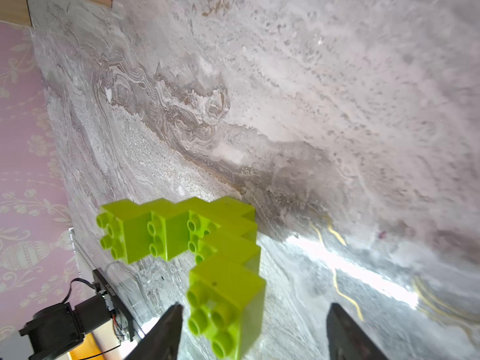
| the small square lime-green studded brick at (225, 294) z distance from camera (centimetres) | 10 |
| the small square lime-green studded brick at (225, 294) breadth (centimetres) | 3 |
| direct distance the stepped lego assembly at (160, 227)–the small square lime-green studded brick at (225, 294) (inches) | 3 |
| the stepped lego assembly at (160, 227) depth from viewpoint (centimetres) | 15 |
